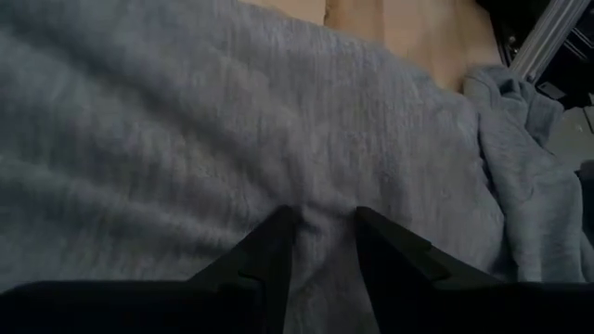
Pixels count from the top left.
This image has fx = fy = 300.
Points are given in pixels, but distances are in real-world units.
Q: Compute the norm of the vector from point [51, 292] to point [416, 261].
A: distance from point [51, 292] to point [416, 261] is roughly 6.4 cm
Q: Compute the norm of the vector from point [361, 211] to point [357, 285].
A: distance from point [361, 211] to point [357, 285] is roughly 2.8 cm
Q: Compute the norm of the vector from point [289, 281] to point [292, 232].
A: distance from point [289, 281] to point [292, 232] is roughly 1.5 cm
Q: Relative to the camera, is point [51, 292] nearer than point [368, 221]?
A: yes
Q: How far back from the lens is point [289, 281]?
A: The photo places point [289, 281] at a depth of 9.3 cm.
